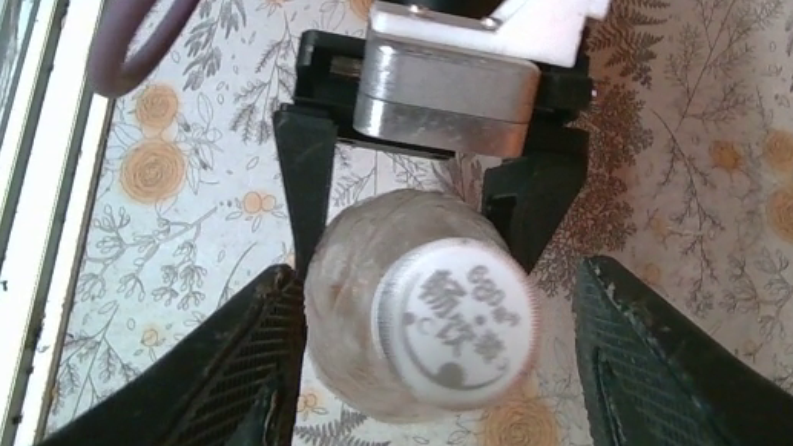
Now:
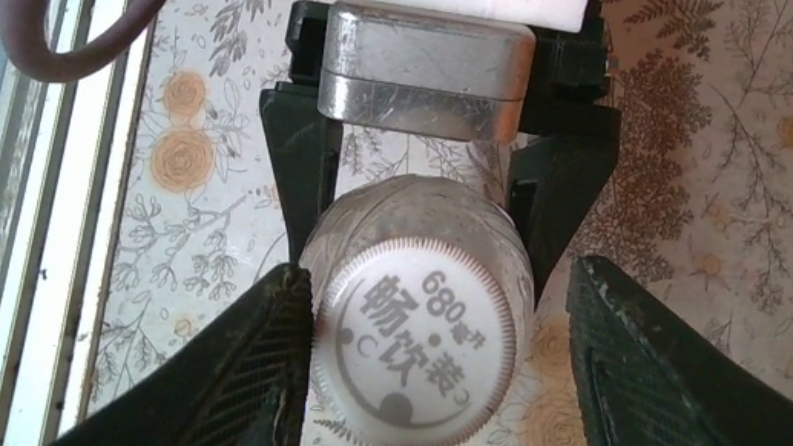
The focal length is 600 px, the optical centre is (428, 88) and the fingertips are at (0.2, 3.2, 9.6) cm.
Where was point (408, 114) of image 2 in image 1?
[435, 133]
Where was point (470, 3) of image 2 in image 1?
[485, 41]
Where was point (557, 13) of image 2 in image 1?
[556, 51]
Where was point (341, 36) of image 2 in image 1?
[382, 66]
